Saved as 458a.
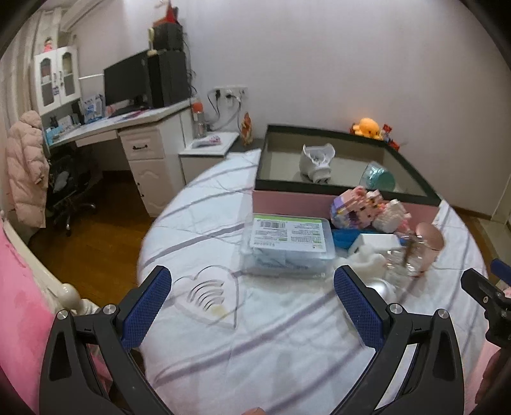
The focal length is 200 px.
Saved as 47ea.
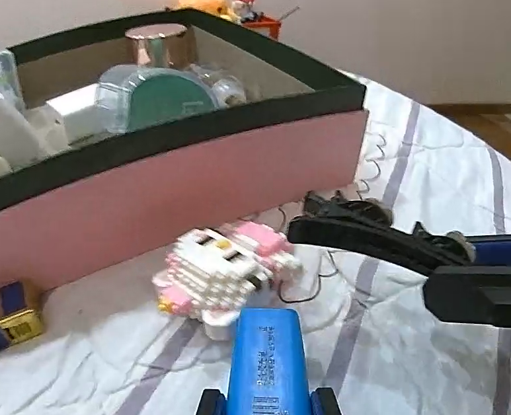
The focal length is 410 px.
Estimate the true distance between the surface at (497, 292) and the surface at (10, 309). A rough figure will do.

Around 7 inches.

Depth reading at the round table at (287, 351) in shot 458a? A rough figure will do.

Around 5 inches.

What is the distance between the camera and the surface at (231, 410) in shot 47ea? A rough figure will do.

Around 4 inches.

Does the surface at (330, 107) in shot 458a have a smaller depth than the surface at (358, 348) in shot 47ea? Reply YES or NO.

NO.

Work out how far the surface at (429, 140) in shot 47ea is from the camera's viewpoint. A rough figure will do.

Around 11 inches.

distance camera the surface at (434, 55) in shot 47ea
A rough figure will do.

Around 73 inches.

